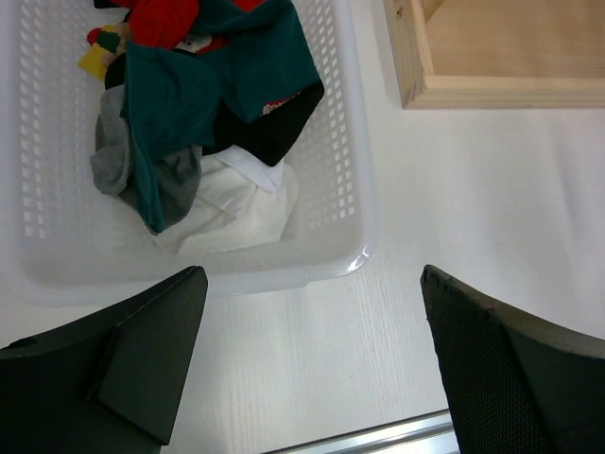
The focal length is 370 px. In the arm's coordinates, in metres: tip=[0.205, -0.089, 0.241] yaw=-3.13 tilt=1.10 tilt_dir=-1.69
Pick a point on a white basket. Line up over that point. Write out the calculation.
White basket: at (77, 248)
Going straight down, the gripper lands at: (268, 289)
Error right in the image ≈ -0.150 m
Error up in the image ≈ 0.033 m
Image right, in the arm's axes = (cos(yaw), sin(yaw)) = (cos(-3.13), sin(-3.13)) = (-1.000, -0.012)
Image up, in the arm's axes = (-sin(yaw), cos(yaw)) = (0.012, -1.000)
Move = error right × image right + error up × image up = -0.150 × (-1.000, -0.012) + 0.033 × (0.012, -1.000) = (0.150, -0.031) m
Target = tip + move = (0.205, -0.089) + (0.150, -0.031) = (0.355, -0.120) m
Distance to move = √(0.150² + (-0.031)²) = 0.153 m
Lined up before the move (within 0.02 m)? 0.153 ≥ 0.02, so no
